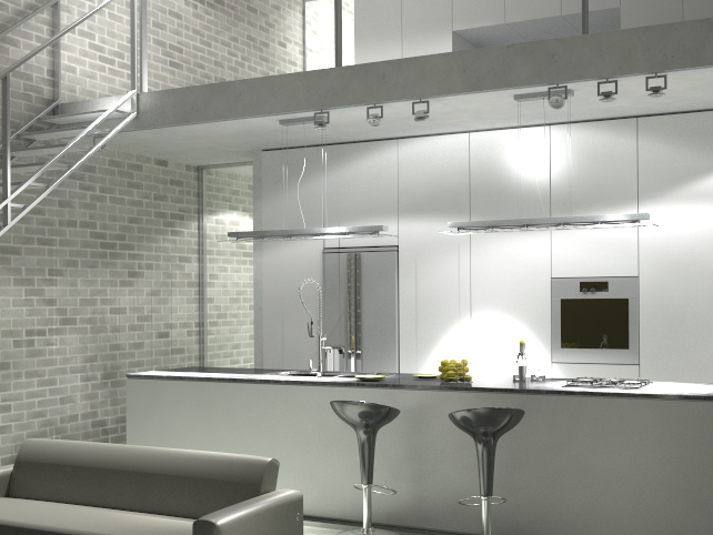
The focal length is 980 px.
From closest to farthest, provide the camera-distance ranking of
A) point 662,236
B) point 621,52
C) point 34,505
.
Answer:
point 34,505 < point 621,52 < point 662,236

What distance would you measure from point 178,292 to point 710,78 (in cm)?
572

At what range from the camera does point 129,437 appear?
7.71 meters

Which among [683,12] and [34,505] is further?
[683,12]

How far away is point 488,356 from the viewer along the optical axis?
840 cm

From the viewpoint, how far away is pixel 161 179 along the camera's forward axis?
32.8 feet

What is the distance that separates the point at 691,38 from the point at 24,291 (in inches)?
218

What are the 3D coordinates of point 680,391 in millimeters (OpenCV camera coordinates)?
(1989, 763, 6100)

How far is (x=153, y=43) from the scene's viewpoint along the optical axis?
32.6ft

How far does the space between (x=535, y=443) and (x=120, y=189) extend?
5.00 m

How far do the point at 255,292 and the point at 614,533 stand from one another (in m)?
4.48

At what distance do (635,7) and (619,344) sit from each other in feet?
12.9

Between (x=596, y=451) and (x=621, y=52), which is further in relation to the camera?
(x=621, y=52)

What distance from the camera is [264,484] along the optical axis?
5203 mm

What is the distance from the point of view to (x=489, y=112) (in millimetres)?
7719

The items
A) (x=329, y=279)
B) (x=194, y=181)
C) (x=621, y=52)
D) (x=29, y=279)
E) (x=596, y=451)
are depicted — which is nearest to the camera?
(x=596, y=451)

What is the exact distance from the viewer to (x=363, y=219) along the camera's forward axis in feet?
29.4

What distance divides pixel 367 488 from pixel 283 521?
1.31 metres

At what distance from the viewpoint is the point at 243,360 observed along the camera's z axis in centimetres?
1026

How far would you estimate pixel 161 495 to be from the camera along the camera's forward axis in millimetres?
5416

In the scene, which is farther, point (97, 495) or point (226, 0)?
point (226, 0)

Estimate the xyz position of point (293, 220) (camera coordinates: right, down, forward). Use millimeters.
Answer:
(-593, -443, 9283)

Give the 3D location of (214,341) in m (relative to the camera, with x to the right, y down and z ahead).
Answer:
(-1.51, 0.79, 10.43)
